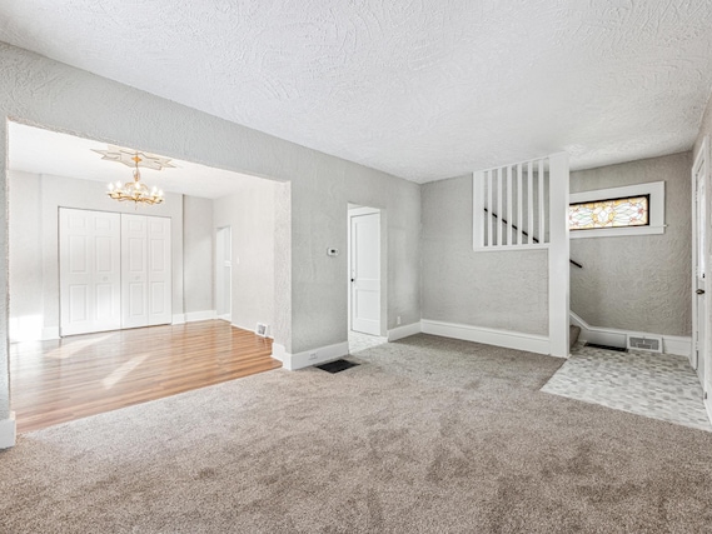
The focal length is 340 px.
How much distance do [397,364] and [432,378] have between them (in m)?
0.60

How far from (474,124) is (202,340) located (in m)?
4.87

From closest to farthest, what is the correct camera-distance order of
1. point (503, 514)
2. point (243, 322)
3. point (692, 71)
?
point (503, 514) → point (692, 71) → point (243, 322)

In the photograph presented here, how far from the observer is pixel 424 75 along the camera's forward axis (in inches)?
96.8

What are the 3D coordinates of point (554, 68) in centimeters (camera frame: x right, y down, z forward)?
(141, -141, 233)

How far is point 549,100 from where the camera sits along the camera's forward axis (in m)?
2.80

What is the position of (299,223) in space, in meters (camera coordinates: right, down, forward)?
(-0.66, -0.51, 3.98)

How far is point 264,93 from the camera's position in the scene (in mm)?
2771

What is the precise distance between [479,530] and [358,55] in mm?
2746

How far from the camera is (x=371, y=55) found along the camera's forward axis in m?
2.24

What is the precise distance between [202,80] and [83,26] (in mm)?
706

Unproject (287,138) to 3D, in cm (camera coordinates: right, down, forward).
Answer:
(-75, -142, 374)

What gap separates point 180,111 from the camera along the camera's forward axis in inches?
117

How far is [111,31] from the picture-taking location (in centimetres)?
209

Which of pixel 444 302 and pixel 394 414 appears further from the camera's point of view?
pixel 444 302

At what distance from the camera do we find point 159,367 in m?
4.01

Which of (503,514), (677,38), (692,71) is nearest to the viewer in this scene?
(503,514)

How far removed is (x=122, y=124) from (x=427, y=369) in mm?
3641

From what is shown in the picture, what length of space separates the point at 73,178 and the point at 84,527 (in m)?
6.12

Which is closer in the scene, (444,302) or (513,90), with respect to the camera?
(513,90)

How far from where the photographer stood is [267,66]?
241cm

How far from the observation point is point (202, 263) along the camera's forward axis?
740cm

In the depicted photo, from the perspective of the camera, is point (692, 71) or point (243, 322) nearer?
point (692, 71)
